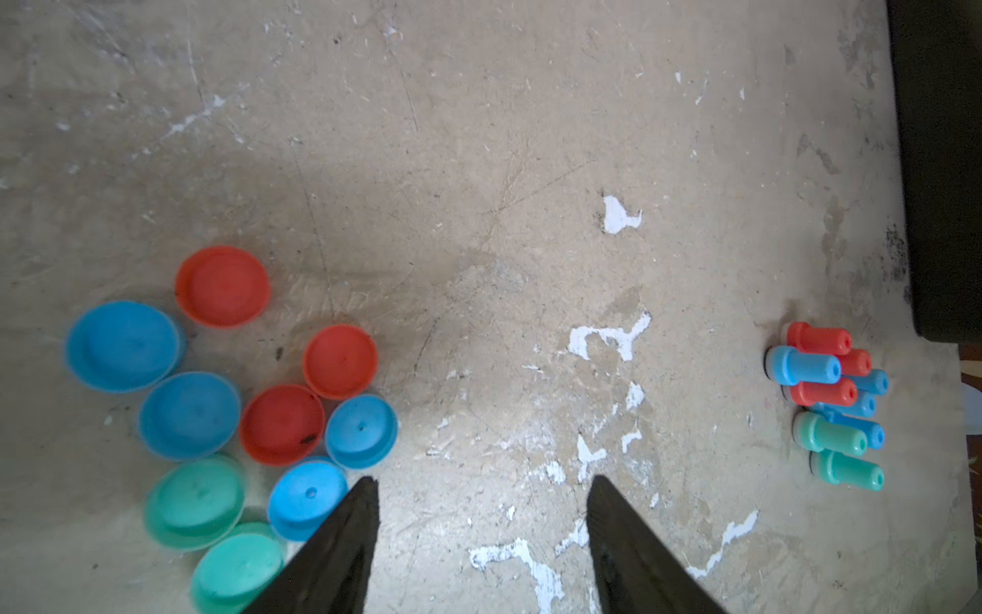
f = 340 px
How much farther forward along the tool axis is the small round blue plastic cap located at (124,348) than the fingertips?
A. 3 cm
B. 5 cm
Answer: A
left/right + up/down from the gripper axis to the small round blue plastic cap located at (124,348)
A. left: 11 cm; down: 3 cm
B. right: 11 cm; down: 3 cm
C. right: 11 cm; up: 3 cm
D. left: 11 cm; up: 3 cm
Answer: D
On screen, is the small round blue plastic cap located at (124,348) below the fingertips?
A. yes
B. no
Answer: B
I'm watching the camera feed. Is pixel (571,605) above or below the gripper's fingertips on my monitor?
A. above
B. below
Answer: B
